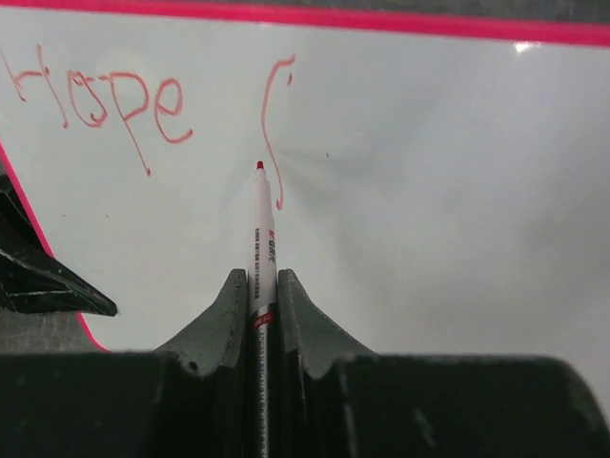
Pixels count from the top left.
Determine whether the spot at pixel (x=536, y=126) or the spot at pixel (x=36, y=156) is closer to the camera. Looking at the spot at pixel (x=536, y=126) and the spot at pixel (x=36, y=156), the camera sits closer to the spot at pixel (x=536, y=126).
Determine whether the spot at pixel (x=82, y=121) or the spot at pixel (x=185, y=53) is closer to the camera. Looking at the spot at pixel (x=82, y=121) and the spot at pixel (x=185, y=53), the camera sits closer to the spot at pixel (x=185, y=53).
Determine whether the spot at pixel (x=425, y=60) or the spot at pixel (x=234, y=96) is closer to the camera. Looking at the spot at pixel (x=425, y=60) and the spot at pixel (x=234, y=96), the camera sits closer to the spot at pixel (x=425, y=60).
